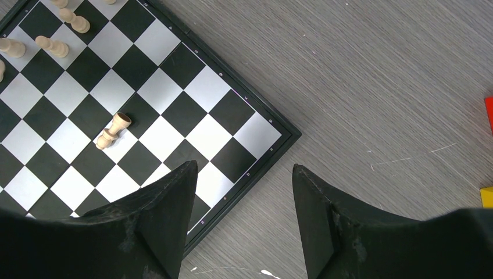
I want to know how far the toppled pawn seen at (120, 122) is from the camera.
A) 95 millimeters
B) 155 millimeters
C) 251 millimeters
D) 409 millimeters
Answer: C) 251 millimeters
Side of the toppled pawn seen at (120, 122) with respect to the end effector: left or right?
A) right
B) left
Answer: B) left
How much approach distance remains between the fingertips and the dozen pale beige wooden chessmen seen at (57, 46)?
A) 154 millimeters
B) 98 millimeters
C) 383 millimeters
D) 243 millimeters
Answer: A) 154 millimeters
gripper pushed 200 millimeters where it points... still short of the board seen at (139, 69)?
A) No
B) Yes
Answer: A) No
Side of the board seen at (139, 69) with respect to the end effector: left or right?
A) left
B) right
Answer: A) left
